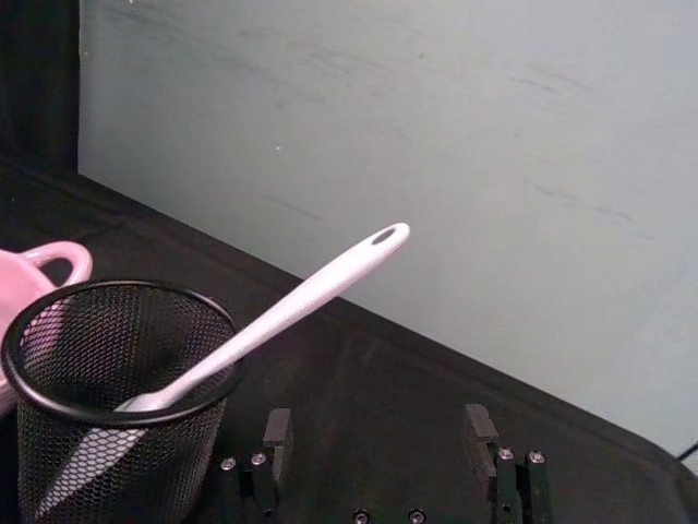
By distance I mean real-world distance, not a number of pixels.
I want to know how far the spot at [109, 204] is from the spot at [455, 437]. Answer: 16.4 inches
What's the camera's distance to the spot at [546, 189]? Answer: 25.4 inches
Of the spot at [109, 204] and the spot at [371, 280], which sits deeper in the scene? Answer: the spot at [371, 280]
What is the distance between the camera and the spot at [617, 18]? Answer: 21.6 inches
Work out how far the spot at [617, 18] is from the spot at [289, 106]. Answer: 18.8 inches
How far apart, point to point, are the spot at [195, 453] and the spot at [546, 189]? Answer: 24.5 inches
